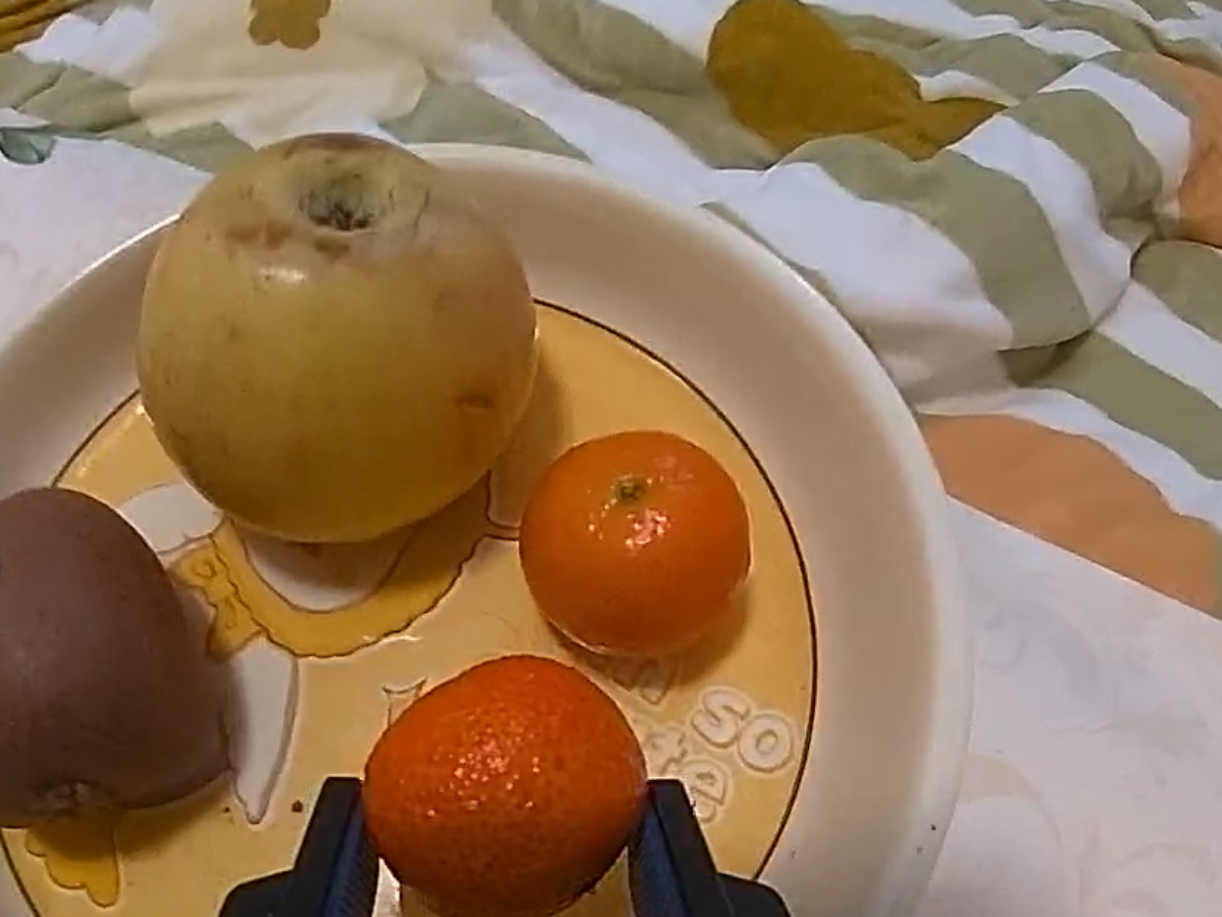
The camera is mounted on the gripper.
Q: How wide is the small mandarin at 630,528 where the fingers would close on it (centimetres)? No need to be exact.
A: 4
Q: Can you tell how far the small mandarin at 630,528 is from the camera (centimetres)? No need to be exact.
A: 14
